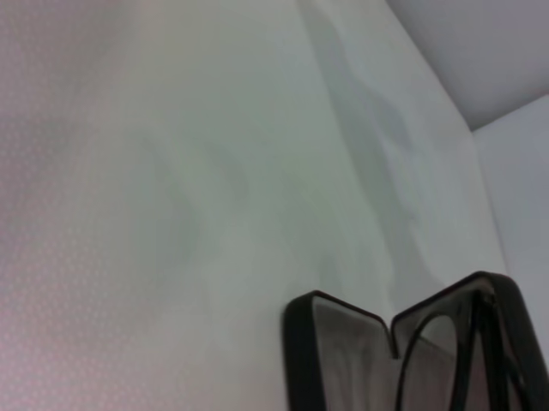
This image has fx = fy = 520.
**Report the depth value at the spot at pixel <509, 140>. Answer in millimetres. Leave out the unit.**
646

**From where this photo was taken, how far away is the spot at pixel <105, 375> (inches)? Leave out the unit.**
5.9

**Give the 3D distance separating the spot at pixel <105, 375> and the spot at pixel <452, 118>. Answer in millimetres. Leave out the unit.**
572

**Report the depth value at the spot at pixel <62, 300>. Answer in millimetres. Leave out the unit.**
148

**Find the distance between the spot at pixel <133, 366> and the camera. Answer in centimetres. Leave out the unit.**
15.9

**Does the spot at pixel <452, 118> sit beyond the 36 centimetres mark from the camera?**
yes

